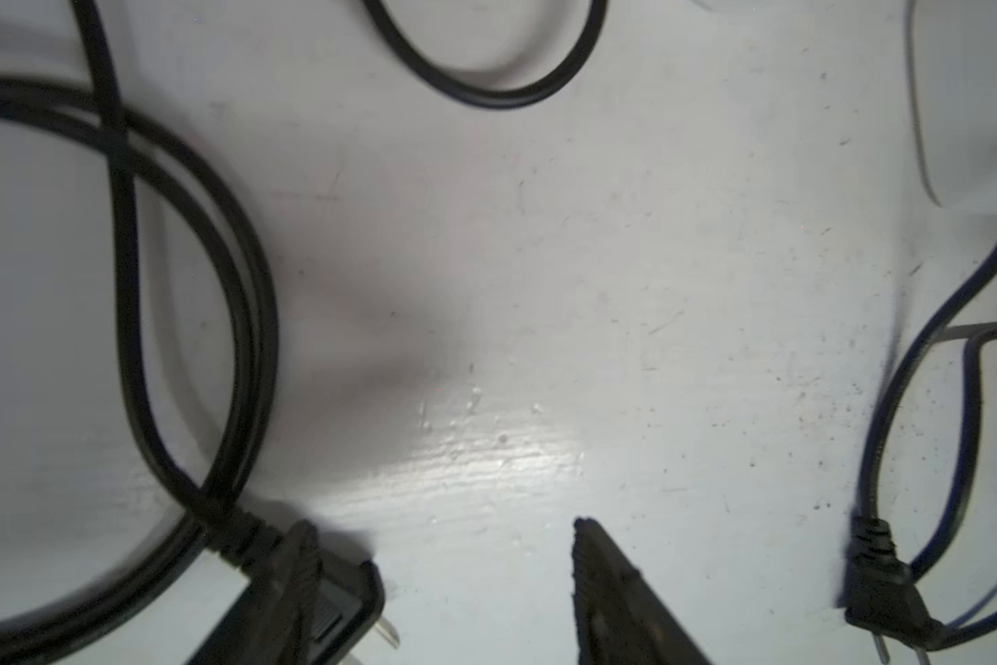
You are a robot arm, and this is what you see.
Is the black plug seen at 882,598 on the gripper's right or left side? right
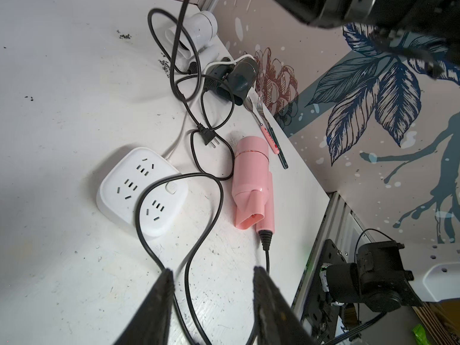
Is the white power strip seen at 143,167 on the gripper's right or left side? left
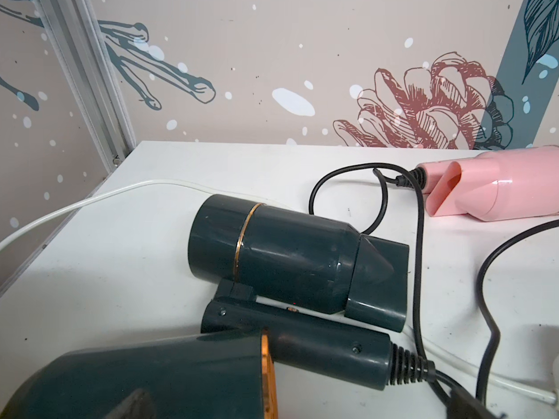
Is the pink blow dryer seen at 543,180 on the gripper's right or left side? right
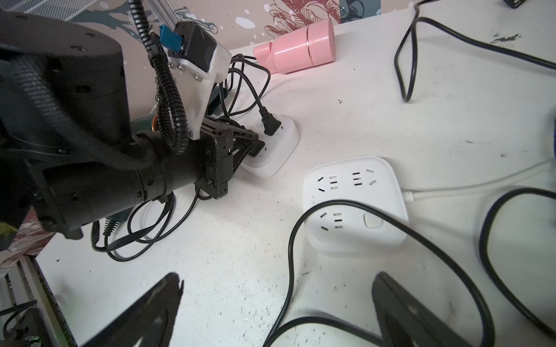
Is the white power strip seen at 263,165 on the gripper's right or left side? left
